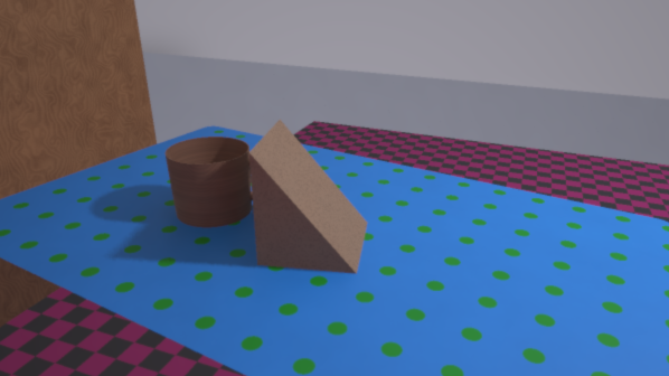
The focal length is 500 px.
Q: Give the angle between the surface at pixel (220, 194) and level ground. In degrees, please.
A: 88
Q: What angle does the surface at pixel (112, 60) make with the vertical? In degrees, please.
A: 0
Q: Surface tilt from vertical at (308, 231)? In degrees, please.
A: 1
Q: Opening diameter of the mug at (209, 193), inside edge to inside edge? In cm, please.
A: 8.0
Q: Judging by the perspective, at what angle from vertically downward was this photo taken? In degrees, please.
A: 66
